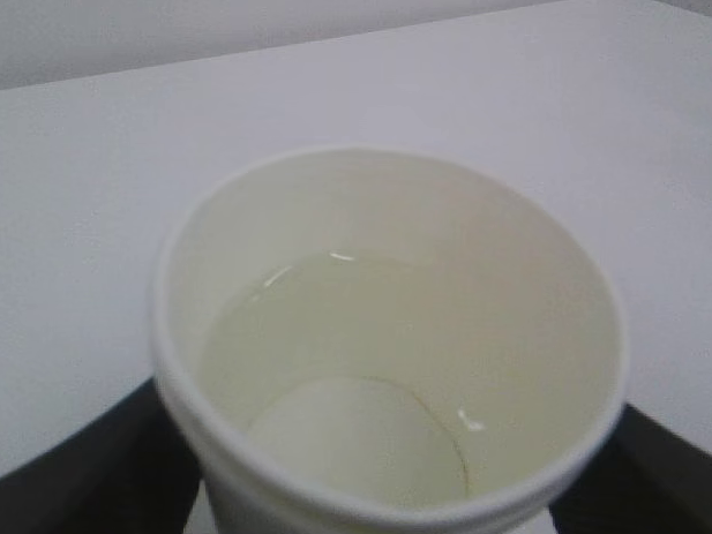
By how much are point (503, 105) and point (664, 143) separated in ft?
0.327

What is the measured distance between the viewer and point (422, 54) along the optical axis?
0.424 metres

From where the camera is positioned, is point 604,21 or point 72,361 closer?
point 72,361

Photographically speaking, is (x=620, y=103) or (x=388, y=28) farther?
(x=388, y=28)

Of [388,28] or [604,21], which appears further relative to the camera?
[604,21]

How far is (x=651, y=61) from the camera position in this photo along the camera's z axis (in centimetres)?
47.1

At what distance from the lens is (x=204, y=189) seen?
25.6cm

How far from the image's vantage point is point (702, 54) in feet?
1.643

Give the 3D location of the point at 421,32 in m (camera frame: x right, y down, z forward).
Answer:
(0.055, -0.194, 0.465)

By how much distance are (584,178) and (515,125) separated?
63 millimetres

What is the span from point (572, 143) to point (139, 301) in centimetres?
26.0

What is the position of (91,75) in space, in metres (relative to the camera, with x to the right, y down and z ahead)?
(-0.160, -0.116, 0.344)

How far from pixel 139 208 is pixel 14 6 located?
14.8 cm

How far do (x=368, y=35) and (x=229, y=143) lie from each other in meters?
0.210

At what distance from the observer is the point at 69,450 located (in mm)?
79

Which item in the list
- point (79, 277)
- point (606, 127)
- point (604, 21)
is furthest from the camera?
point (604, 21)

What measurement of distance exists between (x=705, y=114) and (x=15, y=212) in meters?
0.422

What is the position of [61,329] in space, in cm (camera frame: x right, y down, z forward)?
(-9.5, 2.0, 18.6)

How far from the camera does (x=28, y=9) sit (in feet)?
0.973

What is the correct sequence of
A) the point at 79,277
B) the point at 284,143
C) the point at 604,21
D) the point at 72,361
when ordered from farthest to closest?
1. the point at 604,21
2. the point at 284,143
3. the point at 79,277
4. the point at 72,361

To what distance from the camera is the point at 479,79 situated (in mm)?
398

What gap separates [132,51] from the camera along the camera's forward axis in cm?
34.9

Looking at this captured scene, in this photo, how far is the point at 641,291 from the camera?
0.769 ft
